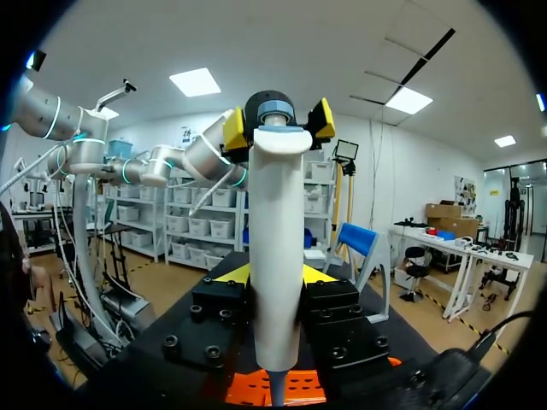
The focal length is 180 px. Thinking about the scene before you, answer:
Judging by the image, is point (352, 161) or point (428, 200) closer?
point (352, 161)

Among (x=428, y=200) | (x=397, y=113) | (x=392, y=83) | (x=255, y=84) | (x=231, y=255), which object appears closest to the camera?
(x=231, y=255)

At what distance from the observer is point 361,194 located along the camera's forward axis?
269.0cm

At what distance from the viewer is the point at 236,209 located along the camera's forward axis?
224.0 centimetres

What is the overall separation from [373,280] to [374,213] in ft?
3.579

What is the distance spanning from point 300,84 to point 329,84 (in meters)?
0.387

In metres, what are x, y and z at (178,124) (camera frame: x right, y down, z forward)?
(-1.885, -1.433, 2.850)

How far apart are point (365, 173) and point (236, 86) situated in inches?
94.40

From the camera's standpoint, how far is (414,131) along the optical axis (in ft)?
8.623

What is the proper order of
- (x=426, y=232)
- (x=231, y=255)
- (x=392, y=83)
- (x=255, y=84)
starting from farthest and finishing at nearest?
(x=255, y=84) → (x=426, y=232) → (x=392, y=83) → (x=231, y=255)

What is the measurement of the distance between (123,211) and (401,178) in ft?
16.331

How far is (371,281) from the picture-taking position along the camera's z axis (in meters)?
2.164

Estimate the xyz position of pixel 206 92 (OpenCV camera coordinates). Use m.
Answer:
(-1.046, -1.579, 2.180)

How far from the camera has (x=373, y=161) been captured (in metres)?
2.691

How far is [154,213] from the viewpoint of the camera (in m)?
2.225

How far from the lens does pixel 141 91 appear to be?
5.989 feet

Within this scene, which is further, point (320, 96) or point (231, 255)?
point (320, 96)

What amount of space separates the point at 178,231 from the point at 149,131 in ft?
7.664

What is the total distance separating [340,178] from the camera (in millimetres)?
2050

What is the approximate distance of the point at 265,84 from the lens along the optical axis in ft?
6.814

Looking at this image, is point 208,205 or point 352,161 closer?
point 352,161

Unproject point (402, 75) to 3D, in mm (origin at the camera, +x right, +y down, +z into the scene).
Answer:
(1471, -1460, 1351)

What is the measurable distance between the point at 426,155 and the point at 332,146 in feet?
7.058
